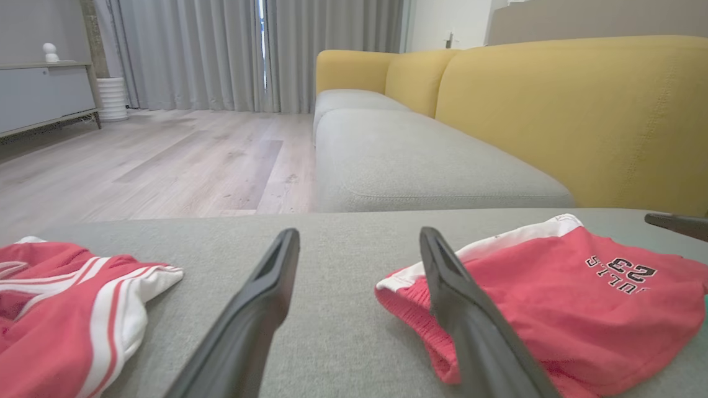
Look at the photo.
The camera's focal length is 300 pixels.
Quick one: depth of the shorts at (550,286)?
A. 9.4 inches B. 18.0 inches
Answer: A
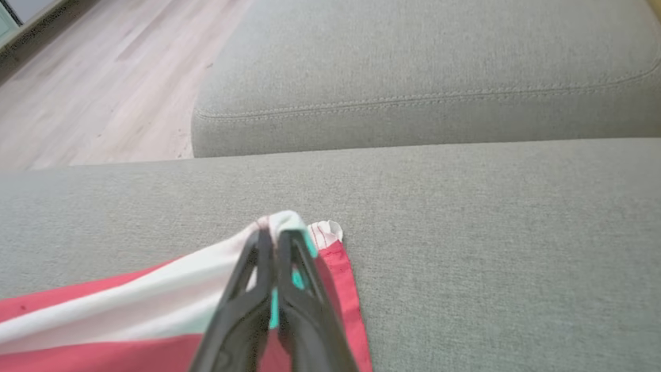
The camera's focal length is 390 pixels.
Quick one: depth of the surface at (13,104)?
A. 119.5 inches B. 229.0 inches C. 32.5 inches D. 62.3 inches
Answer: D
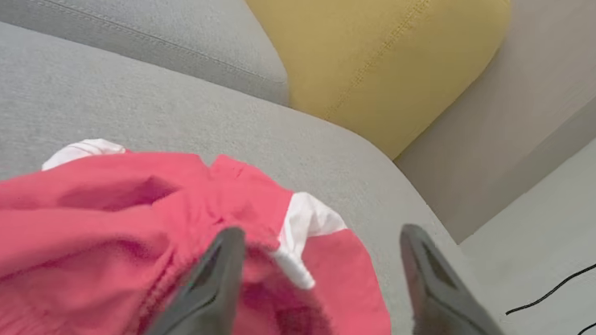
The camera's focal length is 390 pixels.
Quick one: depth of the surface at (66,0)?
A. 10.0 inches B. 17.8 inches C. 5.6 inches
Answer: B
